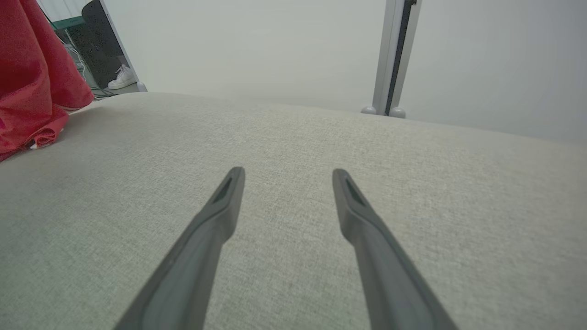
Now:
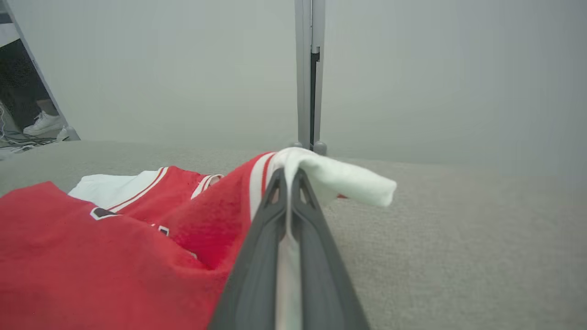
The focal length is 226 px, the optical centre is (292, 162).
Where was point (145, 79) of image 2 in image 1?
[211, 31]
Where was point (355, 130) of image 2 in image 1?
[446, 97]
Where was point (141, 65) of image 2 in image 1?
[208, 16]
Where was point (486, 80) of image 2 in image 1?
out of view
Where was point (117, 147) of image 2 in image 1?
[187, 98]
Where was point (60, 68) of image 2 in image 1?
[132, 21]
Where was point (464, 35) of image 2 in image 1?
out of view
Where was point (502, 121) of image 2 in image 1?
out of view
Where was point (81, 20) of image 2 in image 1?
out of view
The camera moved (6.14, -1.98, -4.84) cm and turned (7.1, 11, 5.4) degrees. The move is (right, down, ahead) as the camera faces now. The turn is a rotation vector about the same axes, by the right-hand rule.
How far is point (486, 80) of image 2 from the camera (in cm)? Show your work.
Match in image 1: out of view, so can't triangulate
Depth ≈ 49.6 cm
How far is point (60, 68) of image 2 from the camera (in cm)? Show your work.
Match in image 1: (132, 21)
Lens distortion: too large to triangulate
Depth ≈ 78.6 cm
